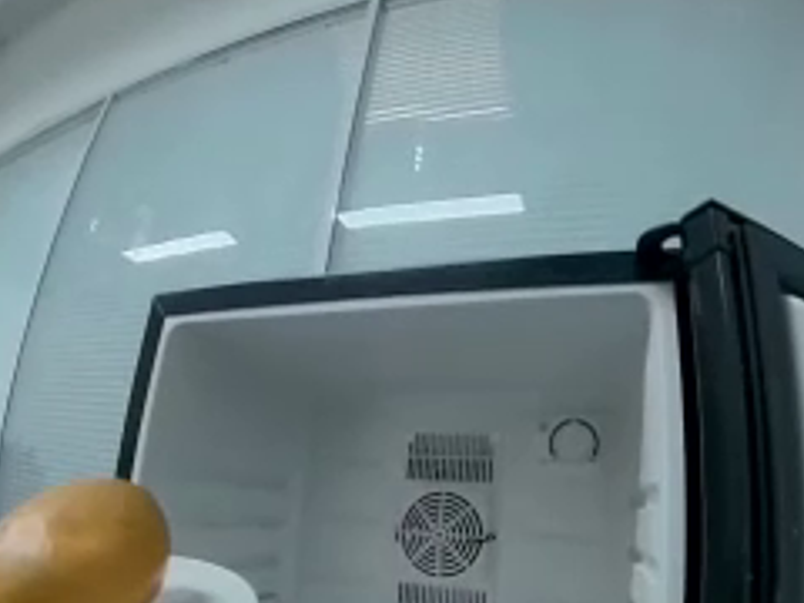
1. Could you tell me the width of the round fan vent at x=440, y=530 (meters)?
0.078 metres
